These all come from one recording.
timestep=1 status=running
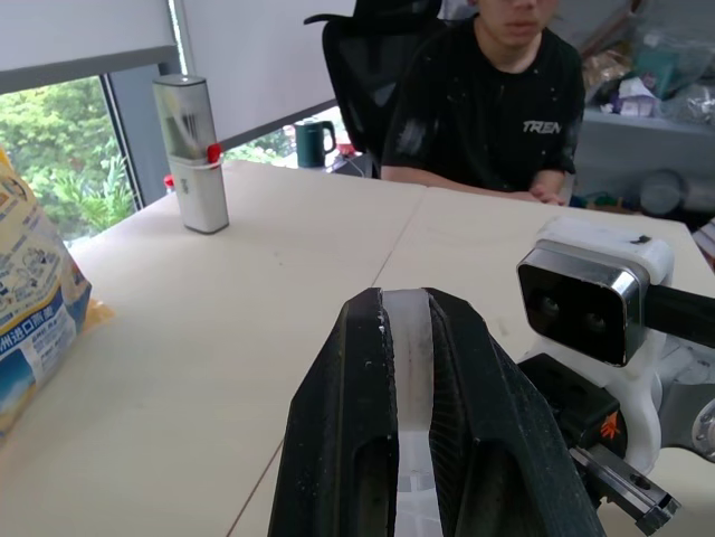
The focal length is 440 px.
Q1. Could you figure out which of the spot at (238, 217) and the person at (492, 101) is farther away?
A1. person at (492, 101)

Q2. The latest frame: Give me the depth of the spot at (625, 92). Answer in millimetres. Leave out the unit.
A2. 1316

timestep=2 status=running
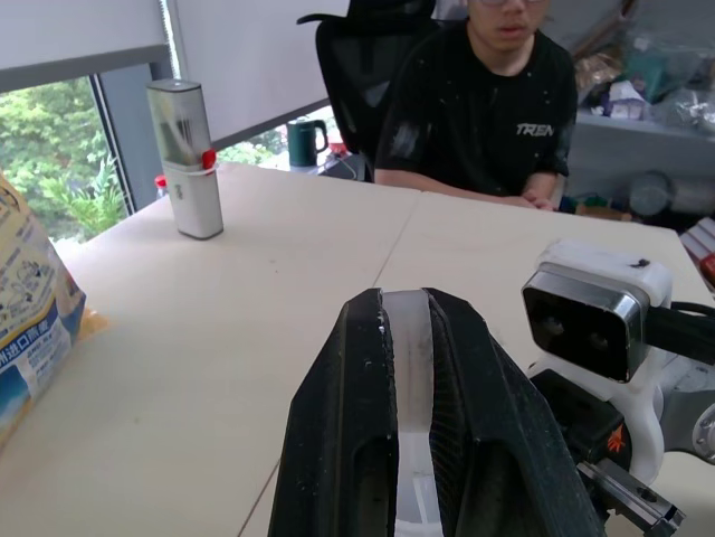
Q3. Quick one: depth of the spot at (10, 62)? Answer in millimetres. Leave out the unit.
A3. 645

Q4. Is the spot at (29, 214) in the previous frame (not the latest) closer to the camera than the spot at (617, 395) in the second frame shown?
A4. No

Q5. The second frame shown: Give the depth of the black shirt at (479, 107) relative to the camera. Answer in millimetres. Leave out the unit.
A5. 902

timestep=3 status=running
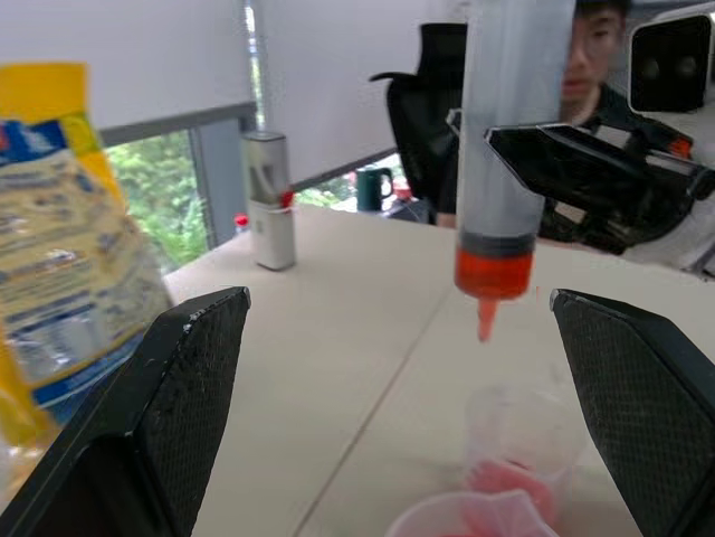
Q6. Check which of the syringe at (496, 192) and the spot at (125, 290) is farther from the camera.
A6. spot at (125, 290)

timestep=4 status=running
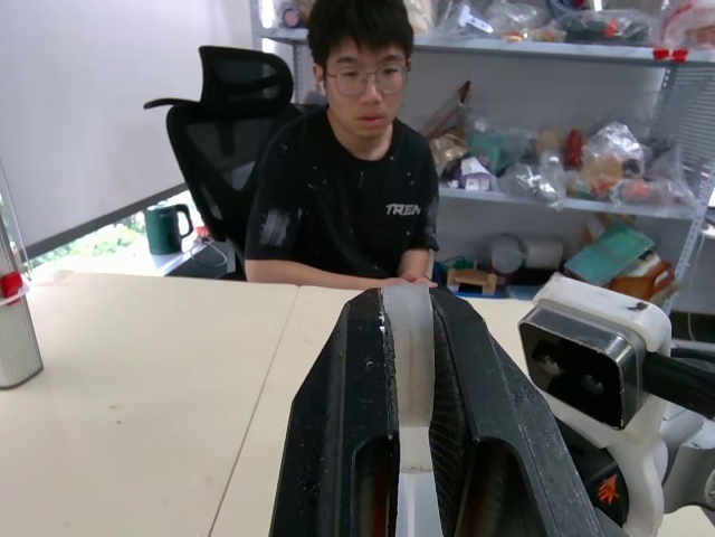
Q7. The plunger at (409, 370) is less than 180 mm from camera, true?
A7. Yes

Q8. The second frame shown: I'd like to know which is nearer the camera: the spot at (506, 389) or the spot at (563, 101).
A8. spot at (506, 389)

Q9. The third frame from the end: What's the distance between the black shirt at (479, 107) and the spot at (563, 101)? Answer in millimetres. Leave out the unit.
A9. 192

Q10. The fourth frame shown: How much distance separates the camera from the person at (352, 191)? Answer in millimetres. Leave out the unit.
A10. 902

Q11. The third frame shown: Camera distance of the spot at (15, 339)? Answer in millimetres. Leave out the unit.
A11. 299

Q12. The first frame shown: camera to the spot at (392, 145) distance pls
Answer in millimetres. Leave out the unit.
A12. 927

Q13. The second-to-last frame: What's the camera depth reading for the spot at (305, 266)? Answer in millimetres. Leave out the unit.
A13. 636

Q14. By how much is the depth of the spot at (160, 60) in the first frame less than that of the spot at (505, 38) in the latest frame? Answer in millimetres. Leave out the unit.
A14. 367

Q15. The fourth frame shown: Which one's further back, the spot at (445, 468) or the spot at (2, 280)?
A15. spot at (2, 280)

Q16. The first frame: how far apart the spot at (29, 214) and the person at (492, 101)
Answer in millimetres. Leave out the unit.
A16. 830

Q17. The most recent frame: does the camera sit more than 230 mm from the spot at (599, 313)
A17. No

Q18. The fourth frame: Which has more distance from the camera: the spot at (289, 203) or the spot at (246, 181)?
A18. spot at (246, 181)

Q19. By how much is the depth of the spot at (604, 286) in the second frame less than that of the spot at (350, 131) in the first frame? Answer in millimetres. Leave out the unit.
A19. 973

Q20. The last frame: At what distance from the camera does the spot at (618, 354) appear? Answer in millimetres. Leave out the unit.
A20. 141

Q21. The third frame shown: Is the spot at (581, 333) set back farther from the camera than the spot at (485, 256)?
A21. No

